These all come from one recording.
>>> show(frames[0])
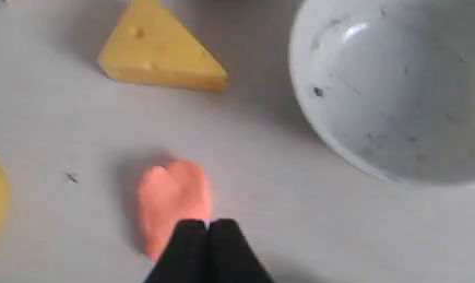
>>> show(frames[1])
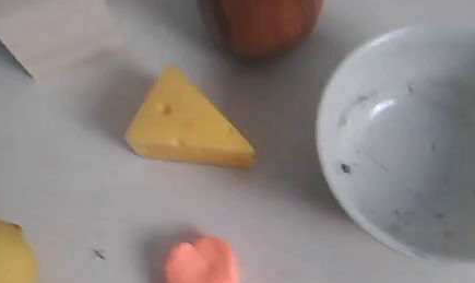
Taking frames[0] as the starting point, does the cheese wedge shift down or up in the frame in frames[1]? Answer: down
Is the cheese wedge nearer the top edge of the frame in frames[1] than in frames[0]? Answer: no
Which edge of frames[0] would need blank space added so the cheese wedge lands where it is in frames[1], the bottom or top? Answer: top
